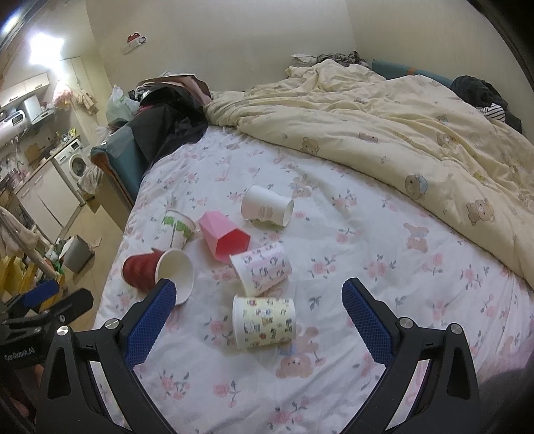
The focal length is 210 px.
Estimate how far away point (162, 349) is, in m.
0.24
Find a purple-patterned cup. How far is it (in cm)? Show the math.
Location: (264, 268)
Edge pixels: (238, 278), (287, 256)
Size in pixels = sqrt((287 - 238)^2 + (278 - 256)^2) = 54 px
True size ≈ 7.1 cm
Distance from the camera = focal length * true size / size in pixels = 210 * 7.1 / 54 = 27.6 cm
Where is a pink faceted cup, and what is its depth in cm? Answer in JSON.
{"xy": [224, 238], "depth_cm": 31.5}
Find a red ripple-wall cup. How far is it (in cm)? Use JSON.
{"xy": [147, 272], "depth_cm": 26.6}
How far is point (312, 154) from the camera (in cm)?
50.8
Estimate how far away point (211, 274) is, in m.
0.33
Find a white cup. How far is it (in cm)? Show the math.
Location: (267, 208)
Edge pixels: (264, 222), (270, 190)
Size in pixels = sqrt((270 - 264)^2 + (222 - 190)^2) = 33 px
True size ≈ 6.0 cm
Distance from the camera = focal length * true size / size in pixels = 210 * 6.0 / 33 = 38.2 cm
